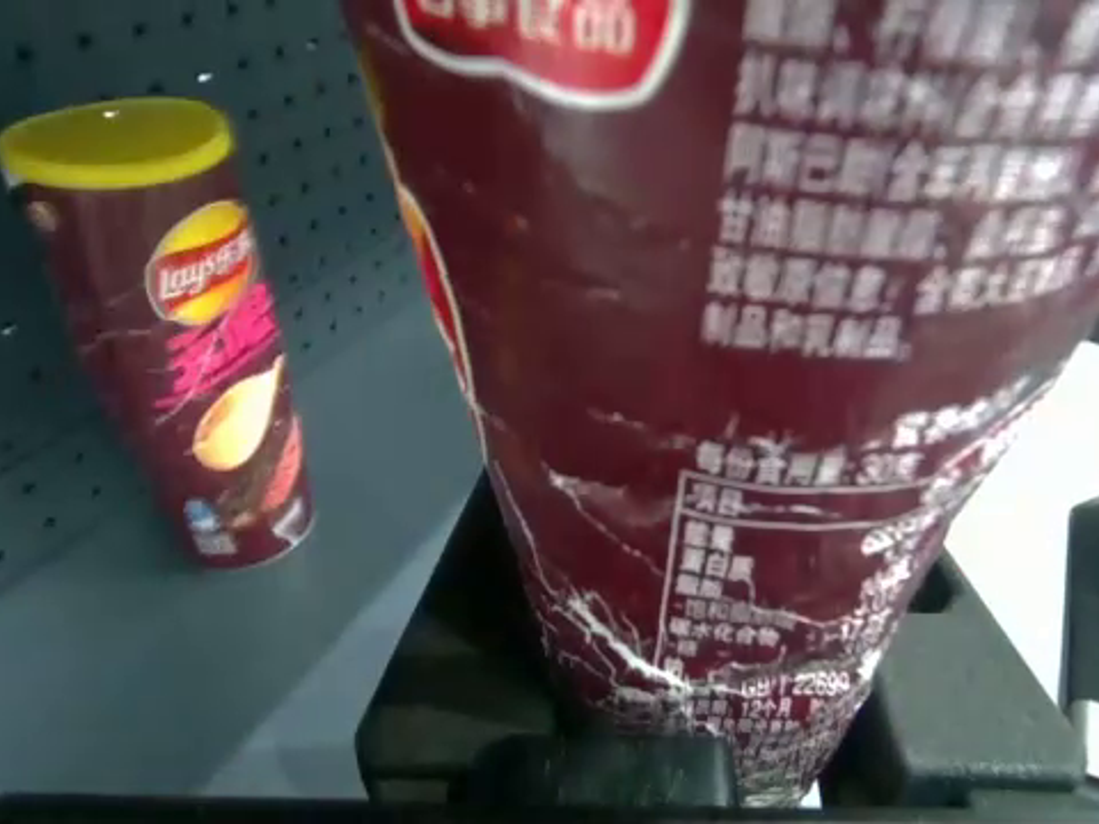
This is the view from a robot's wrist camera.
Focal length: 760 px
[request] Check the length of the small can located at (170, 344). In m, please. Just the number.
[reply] 0.201
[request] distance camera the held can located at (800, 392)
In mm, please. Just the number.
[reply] 45
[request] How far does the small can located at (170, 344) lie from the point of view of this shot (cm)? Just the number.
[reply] 28.2
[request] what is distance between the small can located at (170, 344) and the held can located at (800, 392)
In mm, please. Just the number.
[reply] 299
